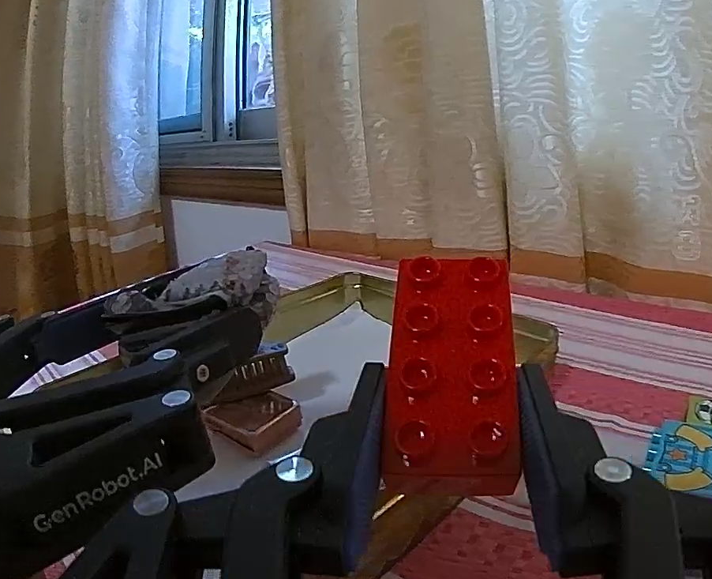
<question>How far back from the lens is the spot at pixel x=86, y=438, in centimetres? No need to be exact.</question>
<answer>From the lens, the spot at pixel x=86, y=438 is about 9 centimetres away.</answer>
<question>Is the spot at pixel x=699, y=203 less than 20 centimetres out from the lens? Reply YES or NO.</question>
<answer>NO</answer>
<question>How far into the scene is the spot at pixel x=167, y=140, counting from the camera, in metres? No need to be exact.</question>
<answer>The camera sees the spot at pixel x=167, y=140 at a depth of 1.05 metres.</answer>
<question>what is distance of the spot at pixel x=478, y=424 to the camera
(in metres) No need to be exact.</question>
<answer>The spot at pixel x=478, y=424 sits 0.10 metres from the camera.</answer>
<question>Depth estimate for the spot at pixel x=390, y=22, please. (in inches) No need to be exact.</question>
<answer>From the lens, the spot at pixel x=390, y=22 is about 20 inches away.</answer>
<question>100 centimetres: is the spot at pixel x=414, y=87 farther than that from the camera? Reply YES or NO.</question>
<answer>NO</answer>
